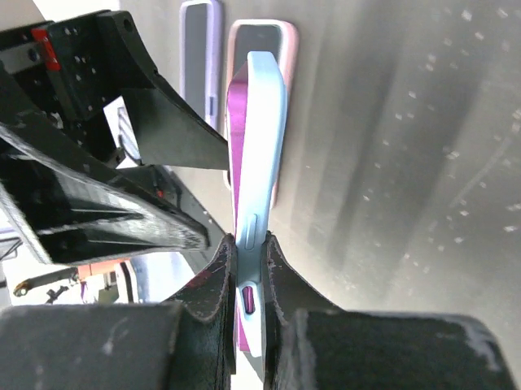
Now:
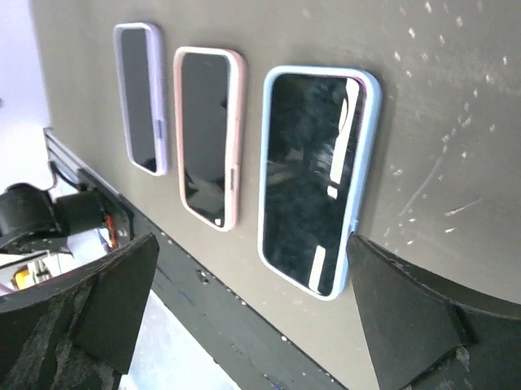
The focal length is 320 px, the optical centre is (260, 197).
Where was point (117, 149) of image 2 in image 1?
hidden
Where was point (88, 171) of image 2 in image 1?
[147, 147]
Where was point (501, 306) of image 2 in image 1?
on the gripper
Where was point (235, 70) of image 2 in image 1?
[286, 40]
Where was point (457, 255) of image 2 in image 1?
[516, 260]
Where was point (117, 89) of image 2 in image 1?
[179, 67]
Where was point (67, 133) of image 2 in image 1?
hidden
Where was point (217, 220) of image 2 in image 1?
hidden
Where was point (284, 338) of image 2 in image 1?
hidden
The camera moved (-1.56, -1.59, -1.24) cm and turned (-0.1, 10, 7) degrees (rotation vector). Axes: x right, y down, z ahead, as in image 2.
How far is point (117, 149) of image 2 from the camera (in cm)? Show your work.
Same point in image 1: hidden, so can't triangulate
Depth ~ 43.8 cm
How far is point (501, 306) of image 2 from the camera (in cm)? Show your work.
Same point in image 1: it moves with the camera, so can't triangulate
Depth ~ 7.1 cm
